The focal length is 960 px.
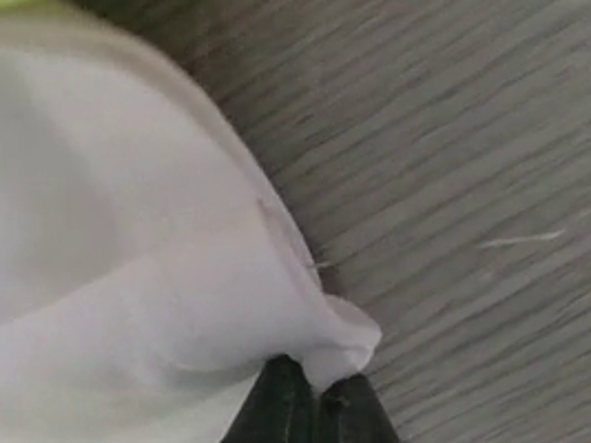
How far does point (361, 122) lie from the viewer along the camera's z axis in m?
0.138

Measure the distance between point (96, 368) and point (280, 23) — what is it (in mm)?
60

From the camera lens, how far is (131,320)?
14.5cm

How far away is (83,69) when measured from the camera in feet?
0.433

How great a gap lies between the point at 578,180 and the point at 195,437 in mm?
72

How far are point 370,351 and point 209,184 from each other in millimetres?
36

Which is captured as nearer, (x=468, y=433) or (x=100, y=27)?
(x=100, y=27)

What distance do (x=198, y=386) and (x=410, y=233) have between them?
0.134ft

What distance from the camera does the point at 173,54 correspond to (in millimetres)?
136

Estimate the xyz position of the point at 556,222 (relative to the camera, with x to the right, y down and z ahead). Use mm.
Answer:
(39, 0, 142)

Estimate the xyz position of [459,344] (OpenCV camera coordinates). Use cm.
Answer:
(2.6, 2.0, 15.0)

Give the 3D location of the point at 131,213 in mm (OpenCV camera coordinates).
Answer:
(-24, -1, 140)

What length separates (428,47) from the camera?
0.441 feet

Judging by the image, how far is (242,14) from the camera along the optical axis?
0.439 feet

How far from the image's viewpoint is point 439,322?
0.148 meters

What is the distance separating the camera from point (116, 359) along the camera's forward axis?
148 mm

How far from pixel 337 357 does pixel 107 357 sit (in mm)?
35

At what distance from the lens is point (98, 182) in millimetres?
139

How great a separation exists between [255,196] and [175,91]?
0.060 feet
